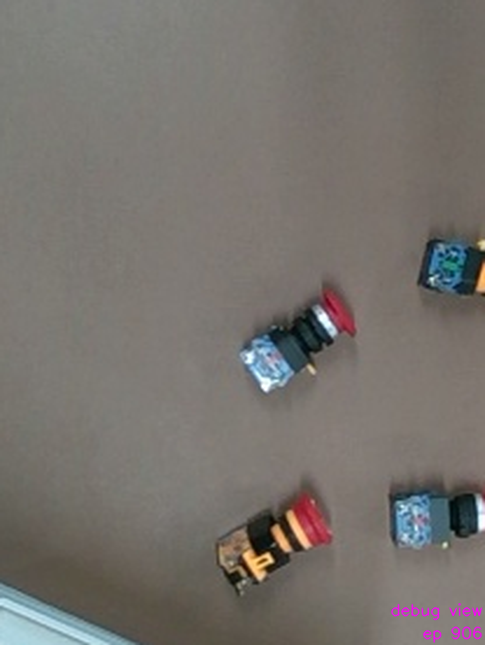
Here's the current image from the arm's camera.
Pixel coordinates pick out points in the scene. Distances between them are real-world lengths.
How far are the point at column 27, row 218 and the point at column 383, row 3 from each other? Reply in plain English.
Looks like 29.4 cm.
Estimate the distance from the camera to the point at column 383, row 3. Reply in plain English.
I'd say 65.2 cm.
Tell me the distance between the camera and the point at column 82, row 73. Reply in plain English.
I'd estimate 64.4 cm.
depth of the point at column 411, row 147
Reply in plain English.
Roughly 65.1 cm from the viewpoint.
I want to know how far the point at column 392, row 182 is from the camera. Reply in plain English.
It's 65.0 cm away.
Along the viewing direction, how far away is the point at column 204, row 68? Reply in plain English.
64.7 cm, roughly.
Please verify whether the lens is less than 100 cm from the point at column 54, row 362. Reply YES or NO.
YES.
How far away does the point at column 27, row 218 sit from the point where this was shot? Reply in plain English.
I'd say 64.1 cm.
